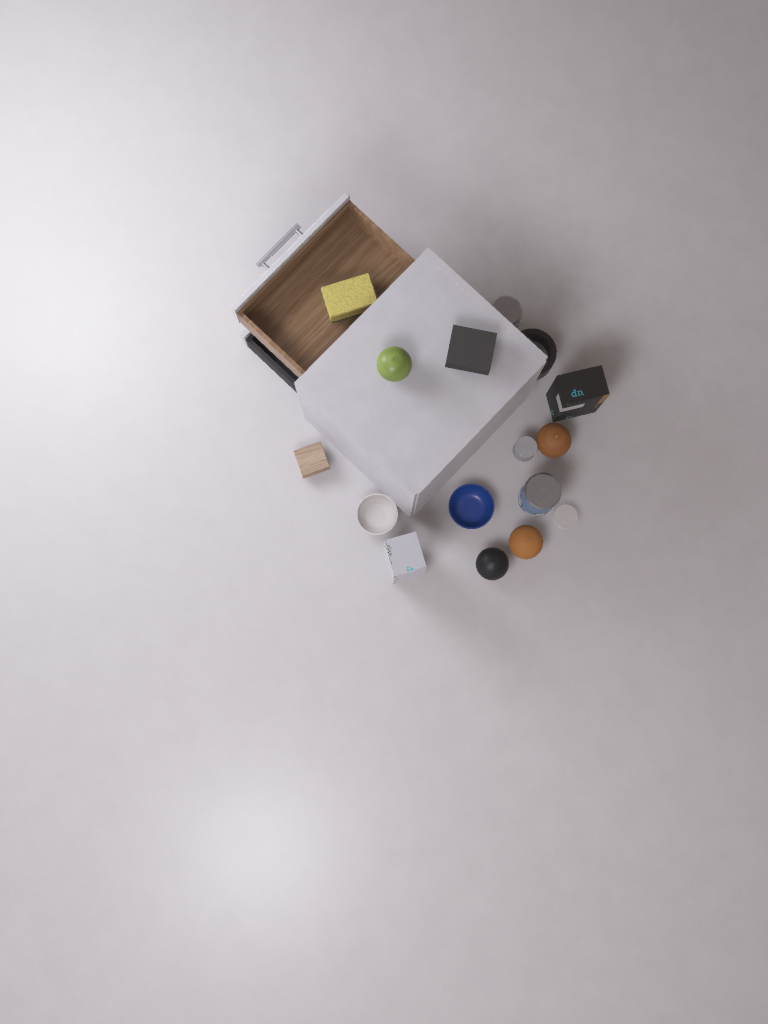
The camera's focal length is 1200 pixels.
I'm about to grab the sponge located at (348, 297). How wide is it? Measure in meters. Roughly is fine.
0.1 metres.
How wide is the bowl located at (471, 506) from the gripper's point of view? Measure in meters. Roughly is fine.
0.1 metres.
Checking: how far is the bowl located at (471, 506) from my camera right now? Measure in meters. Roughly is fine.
2.5 metres.
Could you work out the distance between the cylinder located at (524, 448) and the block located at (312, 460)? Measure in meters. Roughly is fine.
0.4 metres.
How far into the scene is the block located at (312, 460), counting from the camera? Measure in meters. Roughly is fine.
2.4 metres.
